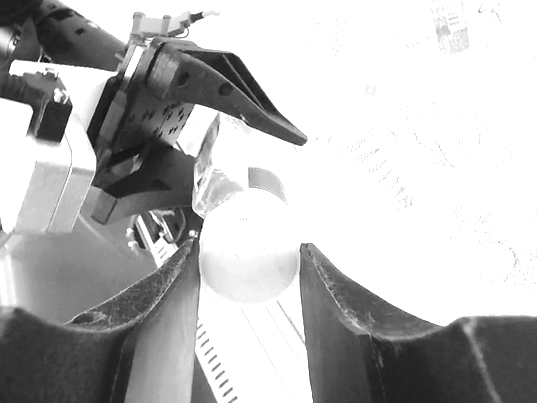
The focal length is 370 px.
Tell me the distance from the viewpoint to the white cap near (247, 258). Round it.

14 centimetres

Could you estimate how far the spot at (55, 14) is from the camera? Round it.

20 centimetres

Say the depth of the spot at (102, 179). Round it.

20 centimetres

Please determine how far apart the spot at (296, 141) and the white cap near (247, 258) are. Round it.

13 centimetres

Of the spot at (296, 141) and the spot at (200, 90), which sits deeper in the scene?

the spot at (296, 141)

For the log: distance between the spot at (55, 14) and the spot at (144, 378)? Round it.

21 centimetres

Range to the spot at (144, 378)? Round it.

6 centimetres

